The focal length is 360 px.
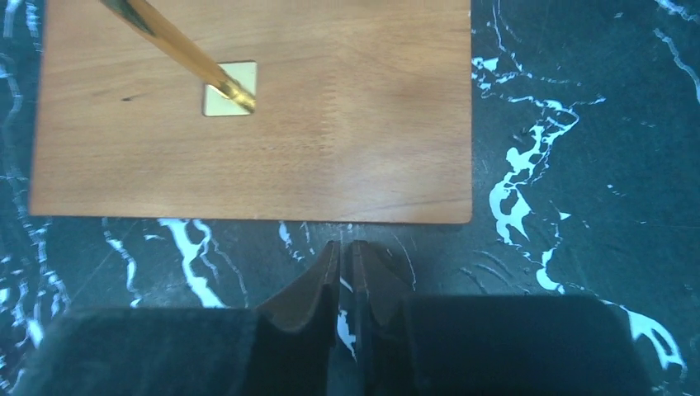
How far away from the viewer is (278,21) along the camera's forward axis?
170 mm

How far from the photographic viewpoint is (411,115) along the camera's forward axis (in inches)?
6.03

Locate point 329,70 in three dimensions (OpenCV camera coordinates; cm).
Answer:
(-0.9, -5.9, 16.1)

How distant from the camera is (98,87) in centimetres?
18.3

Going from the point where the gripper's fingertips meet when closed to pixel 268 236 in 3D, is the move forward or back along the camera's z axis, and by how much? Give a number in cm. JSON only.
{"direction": "forward", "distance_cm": 2.6}

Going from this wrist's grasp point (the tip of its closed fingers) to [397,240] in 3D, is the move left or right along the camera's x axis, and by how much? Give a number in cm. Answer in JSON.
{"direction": "right", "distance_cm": 2.3}

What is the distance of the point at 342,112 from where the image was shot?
15.8cm

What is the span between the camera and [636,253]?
147mm

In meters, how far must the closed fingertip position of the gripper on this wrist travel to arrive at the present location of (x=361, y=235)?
0.020

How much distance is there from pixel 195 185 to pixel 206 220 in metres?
0.022

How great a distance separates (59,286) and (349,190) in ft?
0.568

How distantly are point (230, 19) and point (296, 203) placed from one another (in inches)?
3.90

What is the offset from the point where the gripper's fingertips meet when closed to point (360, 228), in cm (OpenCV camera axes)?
(0.6, -0.6, 1.8)

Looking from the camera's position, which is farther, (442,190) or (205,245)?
(205,245)

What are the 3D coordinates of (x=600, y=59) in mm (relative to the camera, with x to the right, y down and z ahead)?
(110, -63, 156)

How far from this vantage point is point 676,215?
14.6 cm

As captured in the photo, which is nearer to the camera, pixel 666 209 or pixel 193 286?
pixel 666 209

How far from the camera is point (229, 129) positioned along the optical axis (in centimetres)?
16.7

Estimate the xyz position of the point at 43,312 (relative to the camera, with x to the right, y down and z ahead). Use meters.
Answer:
(-0.169, 0.061, 0.195)

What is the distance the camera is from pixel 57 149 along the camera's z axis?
187 mm

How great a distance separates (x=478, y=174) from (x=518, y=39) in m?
0.065

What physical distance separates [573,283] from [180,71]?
0.676ft

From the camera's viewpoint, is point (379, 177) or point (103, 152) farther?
point (103, 152)

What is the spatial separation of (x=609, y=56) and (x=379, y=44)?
10.1 cm

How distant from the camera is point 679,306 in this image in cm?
14.3
